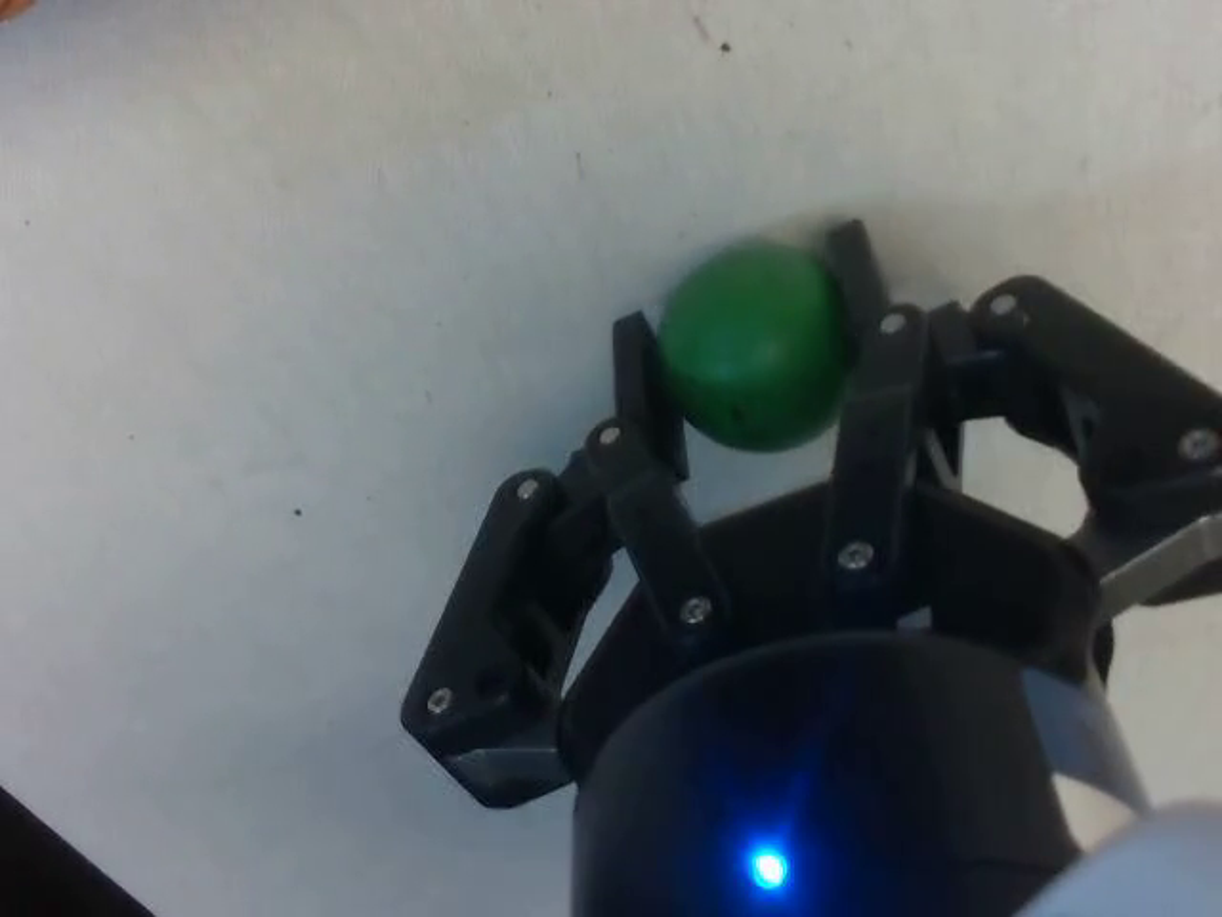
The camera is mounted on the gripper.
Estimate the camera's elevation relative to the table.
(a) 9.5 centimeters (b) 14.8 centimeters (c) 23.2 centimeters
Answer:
c
